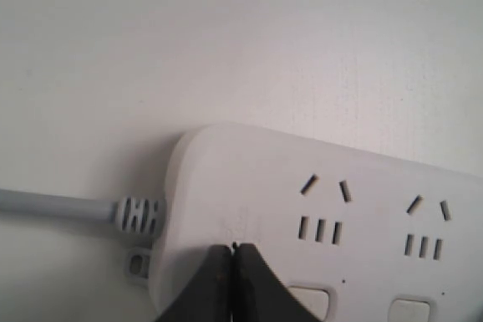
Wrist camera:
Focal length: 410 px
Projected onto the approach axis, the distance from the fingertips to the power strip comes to 0.024m.
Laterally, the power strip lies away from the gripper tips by 0.051m to the right.
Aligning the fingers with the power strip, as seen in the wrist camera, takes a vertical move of 0.003m up.
